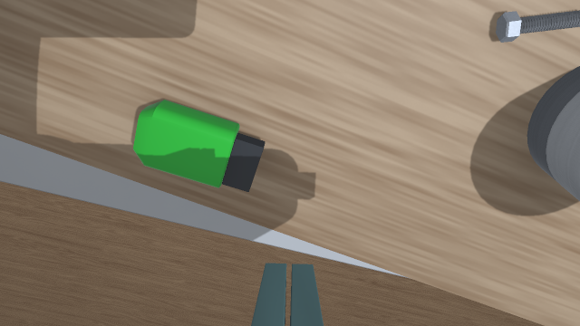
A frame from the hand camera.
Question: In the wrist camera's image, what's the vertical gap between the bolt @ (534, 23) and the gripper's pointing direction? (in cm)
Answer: up 3.9

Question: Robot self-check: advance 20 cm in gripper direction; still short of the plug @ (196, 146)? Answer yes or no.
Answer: no

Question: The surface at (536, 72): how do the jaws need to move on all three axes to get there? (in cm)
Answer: right 9.8, up 2.0, forward 10.1

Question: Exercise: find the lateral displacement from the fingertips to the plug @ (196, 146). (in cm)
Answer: left 3.9

